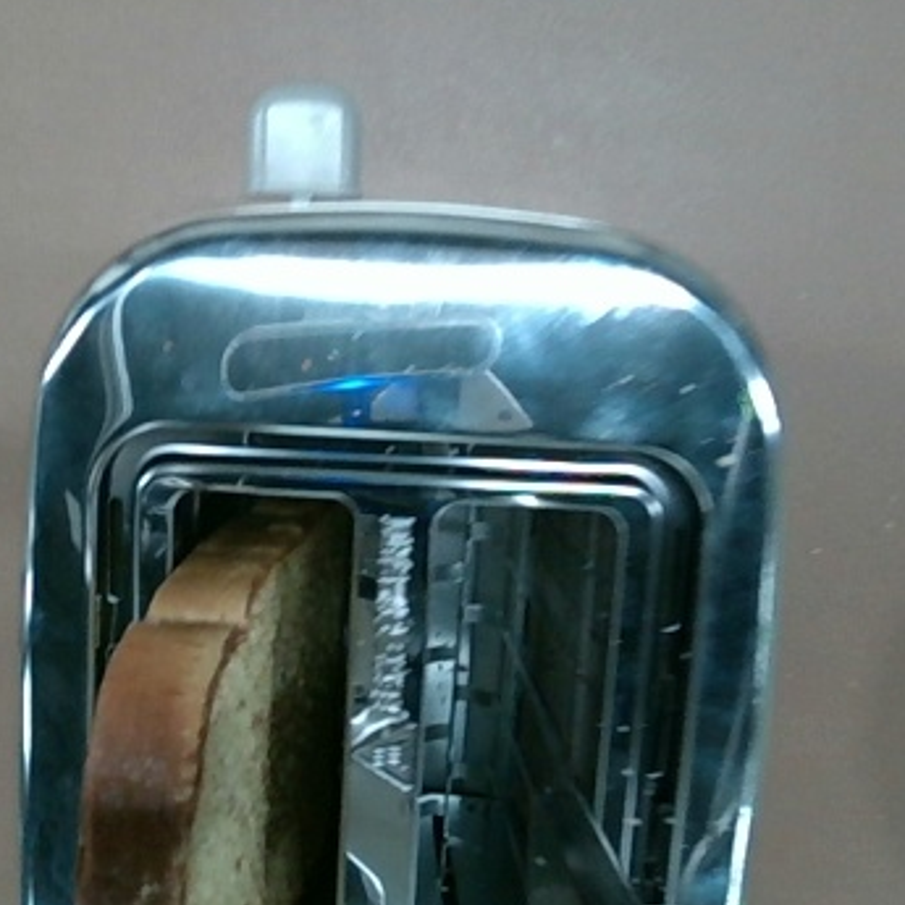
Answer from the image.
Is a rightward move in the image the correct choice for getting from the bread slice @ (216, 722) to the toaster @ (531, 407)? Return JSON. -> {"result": "yes"}
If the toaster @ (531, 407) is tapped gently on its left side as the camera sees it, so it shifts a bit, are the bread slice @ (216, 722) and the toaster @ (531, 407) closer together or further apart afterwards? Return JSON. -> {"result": "further apart"}
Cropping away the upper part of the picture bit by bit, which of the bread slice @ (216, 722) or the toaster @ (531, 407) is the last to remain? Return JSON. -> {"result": "the bread slice"}
